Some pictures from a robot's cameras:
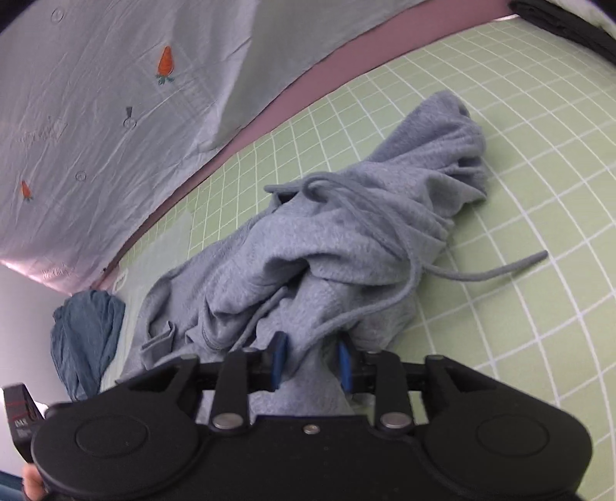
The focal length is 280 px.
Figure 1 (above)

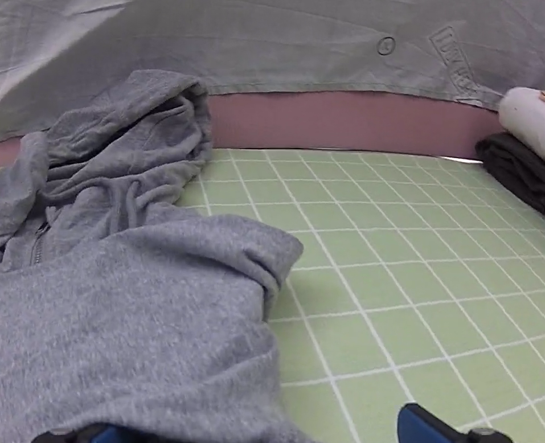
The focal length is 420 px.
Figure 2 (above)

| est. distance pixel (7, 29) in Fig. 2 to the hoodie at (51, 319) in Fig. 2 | 34.2 centimeters |
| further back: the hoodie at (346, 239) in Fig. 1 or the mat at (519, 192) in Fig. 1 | the mat |
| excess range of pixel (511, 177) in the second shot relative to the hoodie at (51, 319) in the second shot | 30.8 centimeters |
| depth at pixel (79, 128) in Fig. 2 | 38.8 centimeters |
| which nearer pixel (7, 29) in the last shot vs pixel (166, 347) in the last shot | pixel (166, 347) in the last shot |
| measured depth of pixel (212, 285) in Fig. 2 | 20.3 centimeters |
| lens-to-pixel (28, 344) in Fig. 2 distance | 16.6 centimeters |
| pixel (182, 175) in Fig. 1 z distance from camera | 50.3 centimeters |
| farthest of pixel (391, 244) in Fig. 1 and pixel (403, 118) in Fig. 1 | pixel (403, 118) in Fig. 1 |
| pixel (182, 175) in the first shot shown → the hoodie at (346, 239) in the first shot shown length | 49.5 centimeters |
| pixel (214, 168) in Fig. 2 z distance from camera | 42.1 centimeters |
